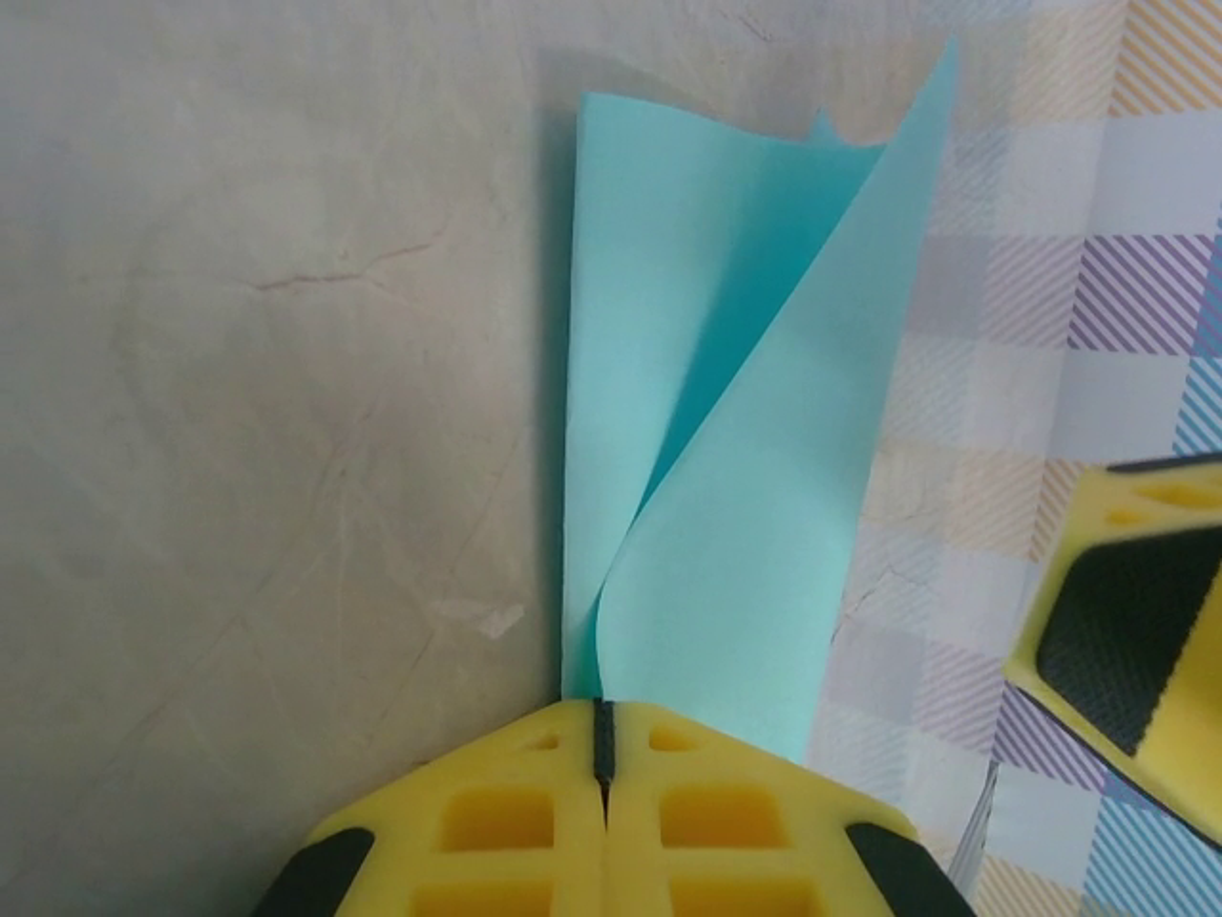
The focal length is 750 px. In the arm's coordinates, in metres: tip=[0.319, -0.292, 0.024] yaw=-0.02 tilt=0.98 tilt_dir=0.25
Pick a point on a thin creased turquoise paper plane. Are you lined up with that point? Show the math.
Thin creased turquoise paper plane: pixel (745, 262)
Where the gripper would land if lowered straight down: (561, 726)
Error right in the picture ≈ 0.036 m
Error up in the picture ≈ 0.059 m
Picture right, in the arm's axes = (cos(yaw), sin(yaw)) = (cos(-0.02), sin(-0.02)) = (1.000, -0.020)
Picture up, in the arm's axes = (-sin(yaw), cos(yaw)) = (0.020, 1.000)
Move = error right × picture right + error up × picture up = 0.036 × (1.000, -0.020) + 0.059 × (0.020, 1.000) = (0.037, 0.058) m
New position = tip + move = (0.319, -0.292) + (0.037, 0.058) = (0.356, -0.234) m
Length of the move = √(0.037² + 0.058²) = 0.069 m
Lined up (within 0.02 m)? 0.069 ≥ 0.02, so no
